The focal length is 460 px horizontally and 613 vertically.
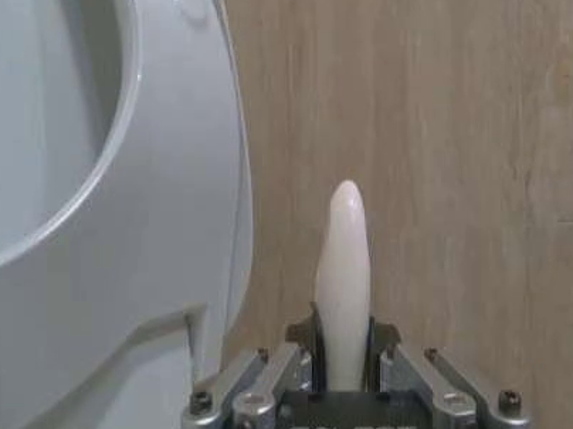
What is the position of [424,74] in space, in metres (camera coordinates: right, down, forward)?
(0.168, -0.129, 0.547)

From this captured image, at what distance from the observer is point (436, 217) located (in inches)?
21.34

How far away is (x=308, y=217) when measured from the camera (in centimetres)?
62.9

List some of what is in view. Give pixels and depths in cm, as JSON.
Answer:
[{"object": "brush", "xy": [342, 275], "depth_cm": 19.9}]

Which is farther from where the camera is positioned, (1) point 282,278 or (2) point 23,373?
(1) point 282,278

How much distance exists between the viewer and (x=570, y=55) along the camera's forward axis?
467mm

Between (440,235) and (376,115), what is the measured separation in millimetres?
140

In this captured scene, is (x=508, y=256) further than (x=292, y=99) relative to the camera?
No

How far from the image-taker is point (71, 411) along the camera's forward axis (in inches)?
9.26

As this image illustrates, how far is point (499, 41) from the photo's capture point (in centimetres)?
50.3

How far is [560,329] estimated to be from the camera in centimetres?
47.5

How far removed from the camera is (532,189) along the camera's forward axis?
0.49 m

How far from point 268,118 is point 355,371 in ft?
1.61

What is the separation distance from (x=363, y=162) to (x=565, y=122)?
23.5 centimetres

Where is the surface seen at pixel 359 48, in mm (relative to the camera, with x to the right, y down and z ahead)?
(94, -163, 589)

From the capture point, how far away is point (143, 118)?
251mm

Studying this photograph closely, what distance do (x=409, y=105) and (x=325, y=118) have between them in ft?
0.38
